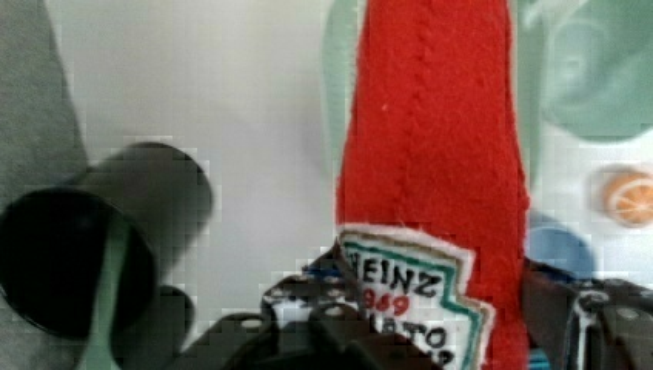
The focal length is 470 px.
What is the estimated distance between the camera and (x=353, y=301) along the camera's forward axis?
0.118m

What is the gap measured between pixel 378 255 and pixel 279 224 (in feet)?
0.971

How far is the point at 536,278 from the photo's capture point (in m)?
0.141

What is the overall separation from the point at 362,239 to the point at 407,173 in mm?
24

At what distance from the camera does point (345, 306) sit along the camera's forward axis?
0.369 feet

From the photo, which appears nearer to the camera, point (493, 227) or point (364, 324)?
point (364, 324)

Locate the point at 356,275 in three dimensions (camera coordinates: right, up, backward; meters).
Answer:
(0.007, -0.028, -0.140)

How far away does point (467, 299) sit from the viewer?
0.141 metres

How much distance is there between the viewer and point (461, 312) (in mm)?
141

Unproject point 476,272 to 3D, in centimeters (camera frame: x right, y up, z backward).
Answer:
(4.3, -2.8, -14.3)

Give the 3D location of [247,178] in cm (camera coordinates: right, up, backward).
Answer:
(-7.7, 0.1, -42.8)

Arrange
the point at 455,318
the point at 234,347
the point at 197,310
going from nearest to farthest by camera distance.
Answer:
the point at 234,347, the point at 455,318, the point at 197,310

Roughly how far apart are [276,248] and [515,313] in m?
0.303

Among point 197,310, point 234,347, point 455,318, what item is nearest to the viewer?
point 234,347

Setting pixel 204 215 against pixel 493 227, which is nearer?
pixel 493 227

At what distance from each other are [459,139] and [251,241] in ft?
1.032

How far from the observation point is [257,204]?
430 mm

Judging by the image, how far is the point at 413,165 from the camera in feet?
0.467

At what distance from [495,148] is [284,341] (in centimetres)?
8.5

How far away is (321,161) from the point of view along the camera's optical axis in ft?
1.384

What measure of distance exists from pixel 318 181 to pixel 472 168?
11.30 inches

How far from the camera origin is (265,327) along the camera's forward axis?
102 mm

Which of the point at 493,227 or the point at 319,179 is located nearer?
the point at 493,227
